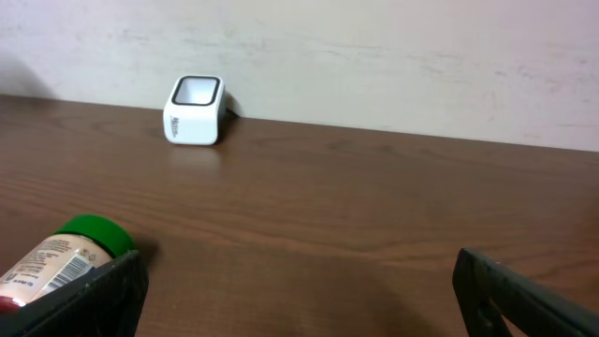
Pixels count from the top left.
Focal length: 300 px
Teleop here, how wide is the white barcode scanner so I can set the jaws?
a) 3.7 inches
b) 6.0 inches
Answer: a)
Estimate the camera's range to the white barcode scanner.
a) 18.9 inches
b) 34.7 inches
c) 10.3 inches
Answer: a)
